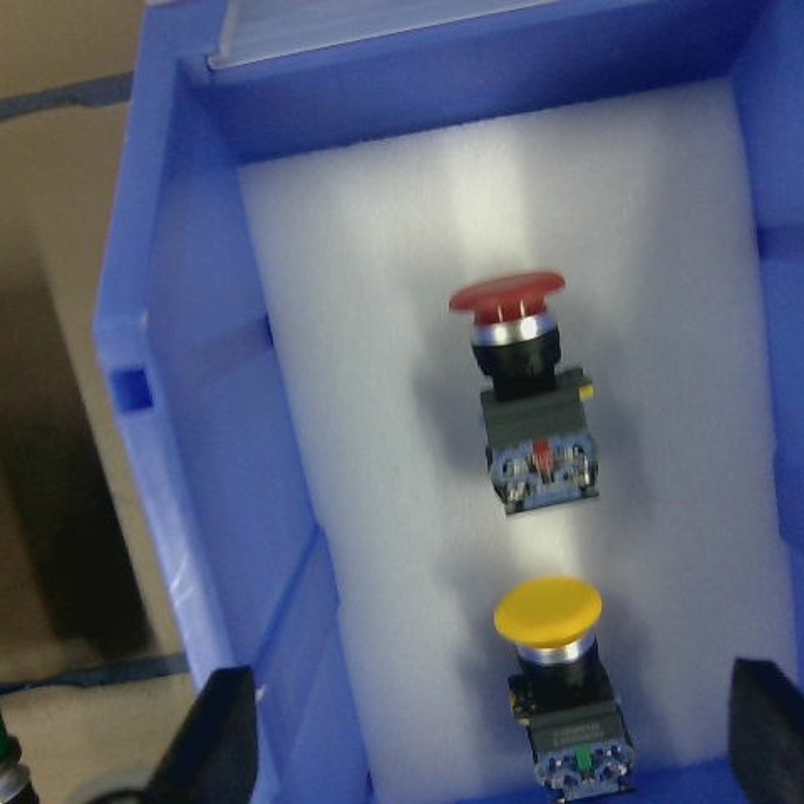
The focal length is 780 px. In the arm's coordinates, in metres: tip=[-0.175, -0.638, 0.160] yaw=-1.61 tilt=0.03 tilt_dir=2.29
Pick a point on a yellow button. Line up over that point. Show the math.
Yellow button: at (548, 612)
Going straight down, the gripper lands at: (469, 509)
Error right in the image: about 0.027 m
Error up in the image: about -0.034 m
Image right, in the arm's axes = (cos(yaw), sin(yaw)) = (cos(-1.61), sin(-1.61)) = (-0.039, -0.999)
Image up, in the arm's axes = (-sin(yaw), cos(yaw)) = (0.999, -0.039)
Move = error right * image right + error up * image up = 0.027 * (-0.039, -0.999) + (-0.034) * (0.999, -0.039) = (-0.035, -0.026) m
Target = tip + move = (-0.175, -0.638) + (-0.035, -0.026) = (-0.210, -0.664) m
Length of the move = sqrt((-0.035)^2 + (-0.026)^2) = 0.044 m
Lined up before moving (within 0.02 m)? 0.044 >= 0.02, so no
